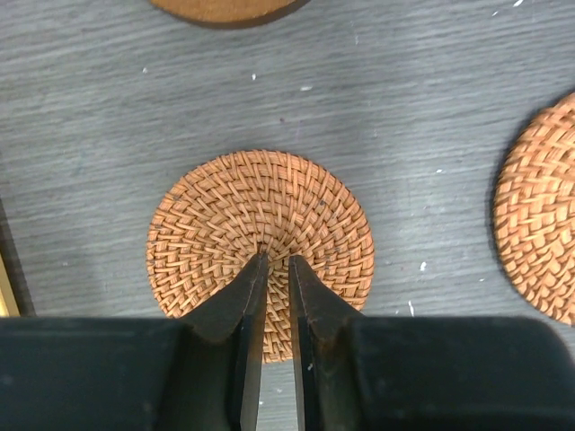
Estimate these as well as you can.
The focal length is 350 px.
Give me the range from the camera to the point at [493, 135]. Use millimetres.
141 millimetres
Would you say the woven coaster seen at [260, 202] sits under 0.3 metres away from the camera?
yes
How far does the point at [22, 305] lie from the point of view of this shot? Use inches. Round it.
7 inches
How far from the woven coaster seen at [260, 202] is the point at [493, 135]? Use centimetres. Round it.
10 centimetres
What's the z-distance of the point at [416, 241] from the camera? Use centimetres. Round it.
15 centimetres
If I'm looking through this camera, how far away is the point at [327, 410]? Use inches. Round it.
2 inches
